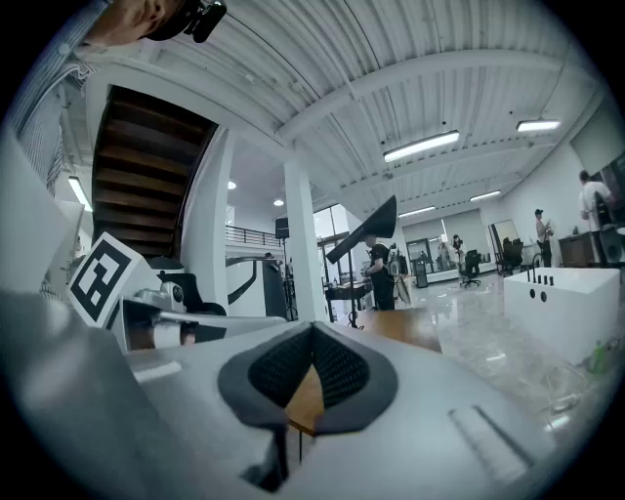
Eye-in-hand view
- The spot at pixel (299,215) vs the spot at pixel (436,340), which is nearer the lens?
- The spot at pixel (436,340) is the nearer one.
- Tell me which of the spot at pixel (220,246) and the spot at pixel (339,180) is more distant from the lens.
- It would be the spot at pixel (339,180).
- How far is it from the spot at pixel (332,175) over to the spot at pixel (299,215), in metres?
- My estimate is 1.60 m.
- At what distance from the camera does the spot at pixel (311,162) appear, in metres?
- Looks like 2.16 m.
- Would you say the spot at pixel (312,246) lies more than 0.9 m from where the camera is? True or false?
- True.
- So how far is the spot at pixel (220,246) from the spot at pixel (339,180), in metres?
- Close to 2.70 m.
- How far does the spot at pixel (332,175) lie from the point of view of this shot, in metres?
- Roughly 2.72 m from the viewpoint.
